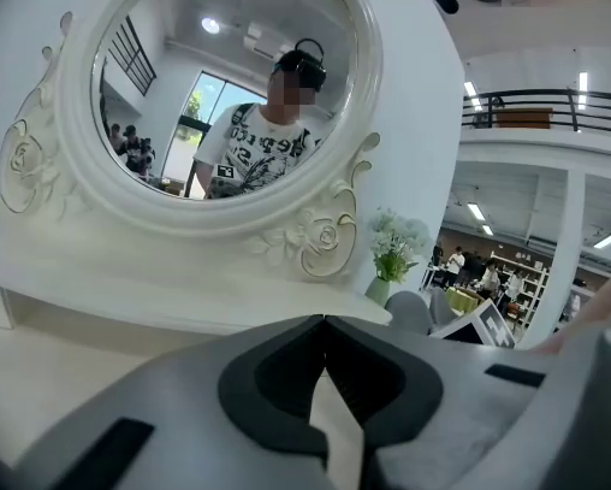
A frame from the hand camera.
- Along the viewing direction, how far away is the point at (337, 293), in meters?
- Around 0.348 m.
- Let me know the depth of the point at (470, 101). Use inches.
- Approximately 71.7 in.
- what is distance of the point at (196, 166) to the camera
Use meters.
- Estimated at 0.238 m.
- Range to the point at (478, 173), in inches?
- 83.5 in, roughly.
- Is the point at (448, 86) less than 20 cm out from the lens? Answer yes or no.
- No
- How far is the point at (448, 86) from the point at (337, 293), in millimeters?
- About 919 mm apart.
